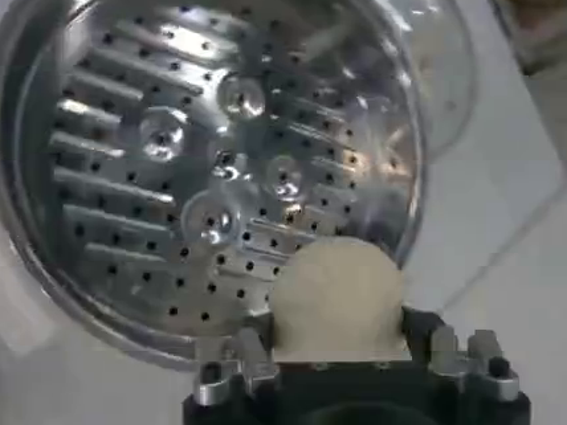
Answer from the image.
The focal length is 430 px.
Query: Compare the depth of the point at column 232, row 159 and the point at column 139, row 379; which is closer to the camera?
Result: The point at column 232, row 159.
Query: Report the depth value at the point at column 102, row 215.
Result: 32.1 cm.
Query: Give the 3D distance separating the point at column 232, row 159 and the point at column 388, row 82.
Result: 14.4 cm.
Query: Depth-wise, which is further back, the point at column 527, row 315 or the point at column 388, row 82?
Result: The point at column 527, row 315.
